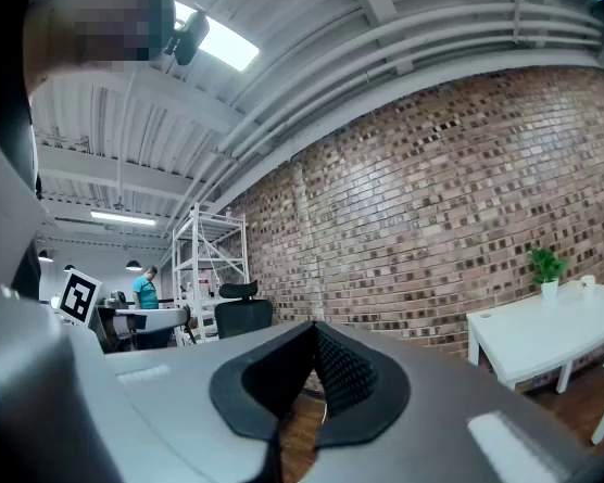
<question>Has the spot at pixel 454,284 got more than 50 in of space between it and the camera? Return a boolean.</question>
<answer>False</answer>
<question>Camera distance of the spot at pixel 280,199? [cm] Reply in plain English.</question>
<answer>Relative to the camera, the spot at pixel 280,199 sits at a depth of 161.7 cm.</answer>
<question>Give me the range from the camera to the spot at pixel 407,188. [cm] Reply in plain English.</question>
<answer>Along the camera's viewing axis, the spot at pixel 407,188 is 91.1 cm out.</answer>
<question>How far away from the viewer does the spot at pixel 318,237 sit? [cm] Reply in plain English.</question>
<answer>In this image, the depth of the spot at pixel 318,237 is roughly 130.5 cm.</answer>
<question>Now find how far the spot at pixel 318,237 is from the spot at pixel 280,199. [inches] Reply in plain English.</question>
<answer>The vector from the spot at pixel 280,199 to the spot at pixel 318,237 has a length of 23.8 in.</answer>
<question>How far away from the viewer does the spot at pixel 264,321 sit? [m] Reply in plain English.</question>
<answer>The z-distance from the camera to the spot at pixel 264,321 is 1.187 m.</answer>
